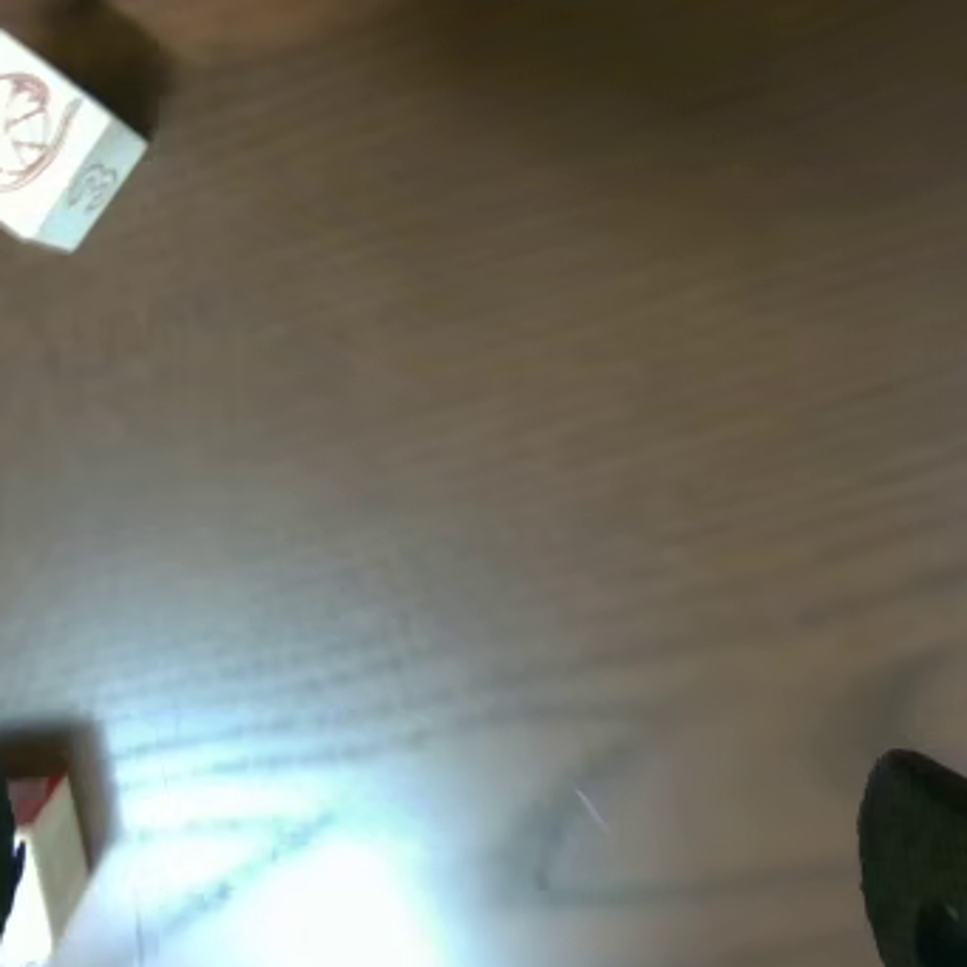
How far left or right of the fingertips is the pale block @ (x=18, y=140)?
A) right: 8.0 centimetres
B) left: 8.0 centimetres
B
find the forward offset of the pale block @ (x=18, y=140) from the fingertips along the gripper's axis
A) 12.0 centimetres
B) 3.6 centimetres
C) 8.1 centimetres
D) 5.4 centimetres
A
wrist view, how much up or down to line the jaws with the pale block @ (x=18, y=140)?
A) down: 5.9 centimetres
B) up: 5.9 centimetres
B
